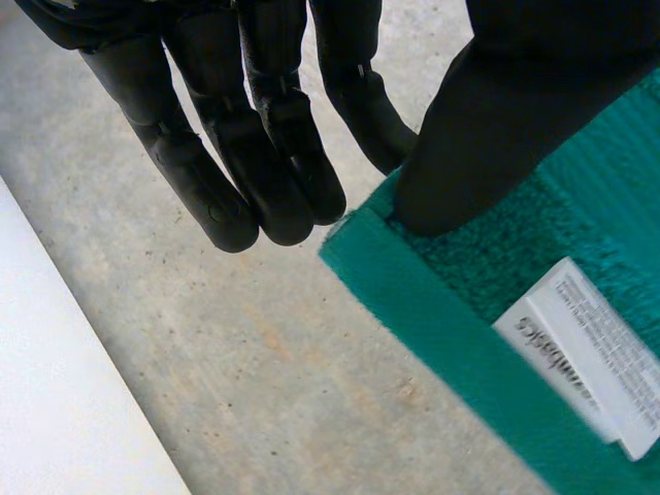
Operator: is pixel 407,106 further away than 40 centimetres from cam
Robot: Yes
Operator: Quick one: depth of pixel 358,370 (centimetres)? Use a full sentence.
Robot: In camera coordinates, pixel 358,370 has a depth of 54.9 centimetres.
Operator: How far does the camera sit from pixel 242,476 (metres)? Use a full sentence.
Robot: Pixel 242,476 is at a depth of 0.554 metres.
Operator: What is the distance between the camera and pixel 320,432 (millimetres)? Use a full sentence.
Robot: The range from the camera to pixel 320,432 is 543 millimetres.
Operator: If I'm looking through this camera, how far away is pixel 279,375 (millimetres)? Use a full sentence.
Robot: In camera coordinates, pixel 279,375 has a depth of 571 millimetres.
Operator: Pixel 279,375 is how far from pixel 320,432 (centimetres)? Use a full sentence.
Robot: Between pixel 320,432 and pixel 279,375, the distance is 9.4 centimetres.
